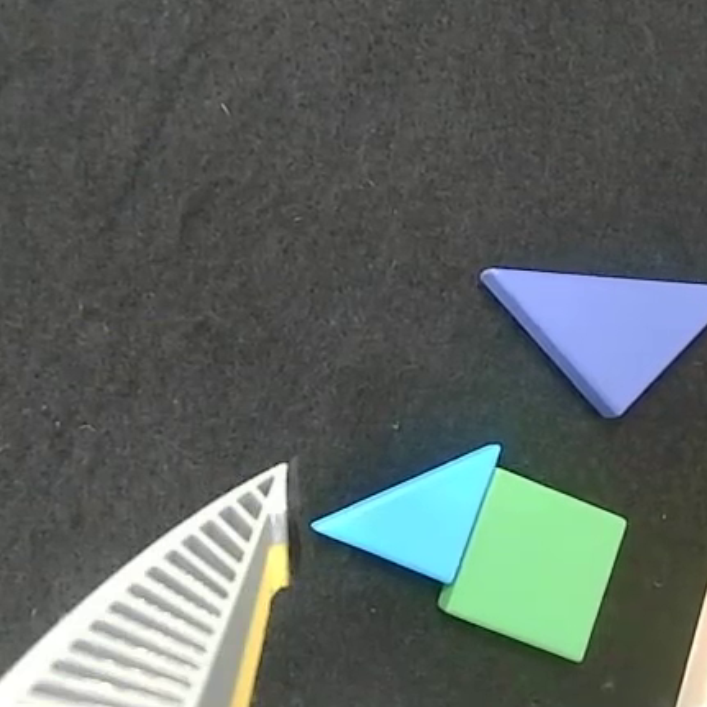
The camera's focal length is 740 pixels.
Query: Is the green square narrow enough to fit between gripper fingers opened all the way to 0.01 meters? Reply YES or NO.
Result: NO.
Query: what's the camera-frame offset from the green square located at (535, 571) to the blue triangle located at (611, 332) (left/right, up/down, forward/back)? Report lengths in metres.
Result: 0.020 to the right, 0.055 up, 0.009 forward
